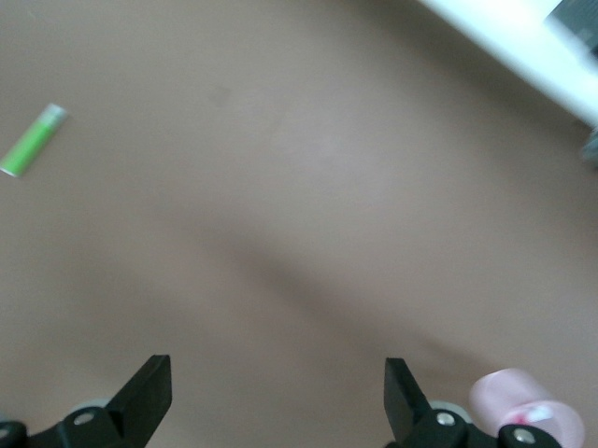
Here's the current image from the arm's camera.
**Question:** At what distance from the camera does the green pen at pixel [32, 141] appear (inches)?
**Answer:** about 22 inches

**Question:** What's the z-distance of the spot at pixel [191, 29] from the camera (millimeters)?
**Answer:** about 533 millimeters

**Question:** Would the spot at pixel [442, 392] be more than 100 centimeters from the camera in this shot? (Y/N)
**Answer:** N

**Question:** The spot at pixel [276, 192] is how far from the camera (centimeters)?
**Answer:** about 55 centimeters

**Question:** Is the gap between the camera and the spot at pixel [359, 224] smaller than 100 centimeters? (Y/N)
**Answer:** Y

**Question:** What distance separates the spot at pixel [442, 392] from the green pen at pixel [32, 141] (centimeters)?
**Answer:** about 75 centimeters

